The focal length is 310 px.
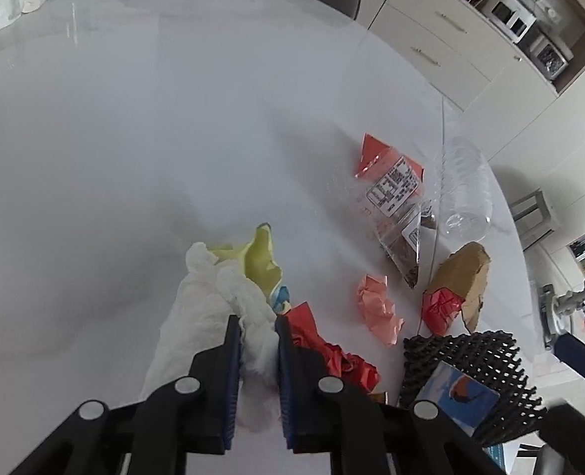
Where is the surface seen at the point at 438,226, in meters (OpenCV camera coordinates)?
(0.161, -0.014, 0.311)

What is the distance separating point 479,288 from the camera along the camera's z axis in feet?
0.76

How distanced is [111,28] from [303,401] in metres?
0.45

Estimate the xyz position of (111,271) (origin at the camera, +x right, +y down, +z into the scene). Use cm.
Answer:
(-11.4, 2.0, 17.0)

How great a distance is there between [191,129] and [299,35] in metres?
0.30

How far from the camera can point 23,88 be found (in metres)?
0.20

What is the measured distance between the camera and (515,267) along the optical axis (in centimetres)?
35.4

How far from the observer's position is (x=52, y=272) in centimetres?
15.2

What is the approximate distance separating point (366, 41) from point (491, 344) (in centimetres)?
55.5

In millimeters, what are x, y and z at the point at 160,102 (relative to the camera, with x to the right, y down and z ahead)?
(-118, -128, 247)

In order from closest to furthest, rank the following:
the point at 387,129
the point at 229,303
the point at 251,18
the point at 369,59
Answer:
the point at 229,303
the point at 387,129
the point at 251,18
the point at 369,59

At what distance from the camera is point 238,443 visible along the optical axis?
15.3 centimetres

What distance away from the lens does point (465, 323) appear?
21.9 cm

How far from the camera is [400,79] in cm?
46.4

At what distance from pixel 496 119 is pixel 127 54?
2.12 m

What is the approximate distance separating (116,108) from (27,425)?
0.26m

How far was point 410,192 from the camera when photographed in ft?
0.77

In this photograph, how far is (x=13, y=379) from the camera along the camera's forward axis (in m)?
0.11

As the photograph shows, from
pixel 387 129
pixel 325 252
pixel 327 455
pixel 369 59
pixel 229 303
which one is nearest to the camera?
pixel 229 303

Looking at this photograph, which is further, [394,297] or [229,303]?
[394,297]

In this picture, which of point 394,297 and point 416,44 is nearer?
point 394,297

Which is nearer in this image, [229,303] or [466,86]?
[229,303]

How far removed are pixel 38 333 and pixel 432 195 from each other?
38.8 cm
